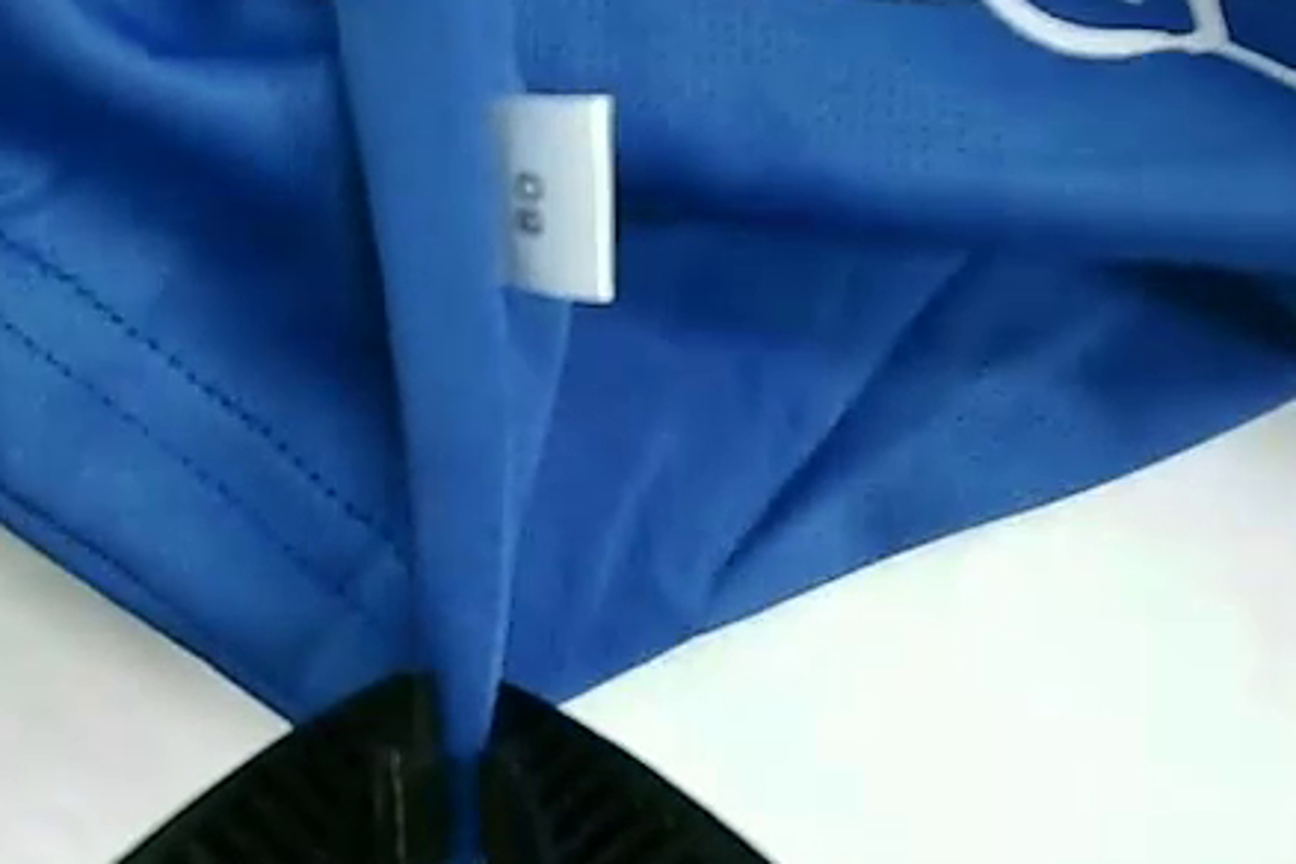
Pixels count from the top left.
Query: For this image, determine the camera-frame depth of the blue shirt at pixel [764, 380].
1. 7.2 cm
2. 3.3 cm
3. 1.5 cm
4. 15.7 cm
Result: 4. 15.7 cm
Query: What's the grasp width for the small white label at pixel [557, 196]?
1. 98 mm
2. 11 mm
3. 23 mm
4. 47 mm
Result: 2. 11 mm
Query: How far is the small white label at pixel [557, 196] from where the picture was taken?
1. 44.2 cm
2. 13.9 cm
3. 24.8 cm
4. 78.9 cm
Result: 2. 13.9 cm
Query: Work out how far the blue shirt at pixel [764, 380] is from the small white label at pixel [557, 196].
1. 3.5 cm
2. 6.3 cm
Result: 1. 3.5 cm
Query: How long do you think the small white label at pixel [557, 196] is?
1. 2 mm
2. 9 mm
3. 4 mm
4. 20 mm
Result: 4. 20 mm
